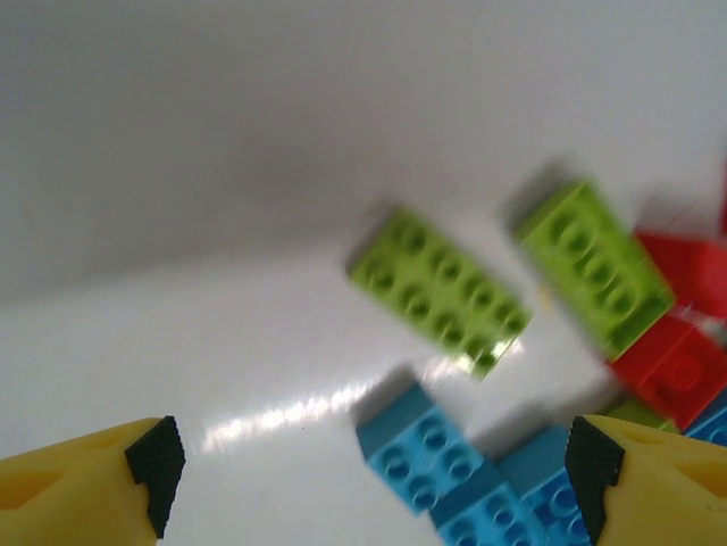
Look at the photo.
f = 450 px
The real-world width of the long lime green brick seen at (412, 270) is close to 3.0 centimetres.
To fit around the light blue brick seen at (423, 457), the fingers should spread 3.6 centimetres.
The long lime green brick seen at (412, 270) sits 14.9 centimetres from the camera.
The distance from the camera to the small lime green brick seen at (632, 410) is 17.7 centimetres.
